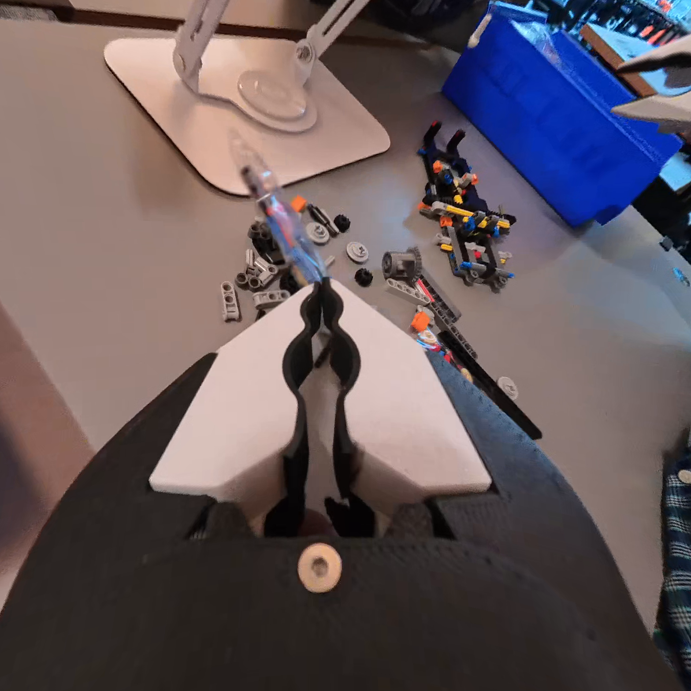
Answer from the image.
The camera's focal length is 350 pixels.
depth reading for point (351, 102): 14.3 in
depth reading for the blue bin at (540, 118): 17.1 in
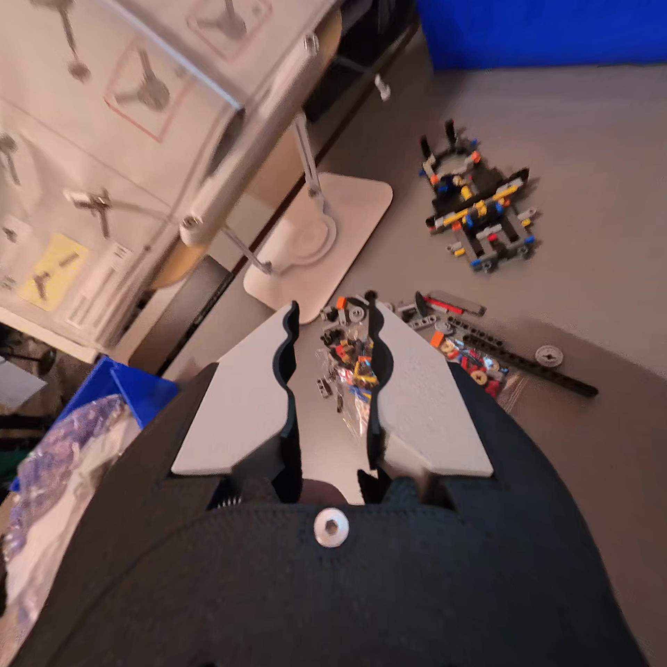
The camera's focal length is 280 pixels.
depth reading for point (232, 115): 8.8 in
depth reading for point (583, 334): 9.2 in
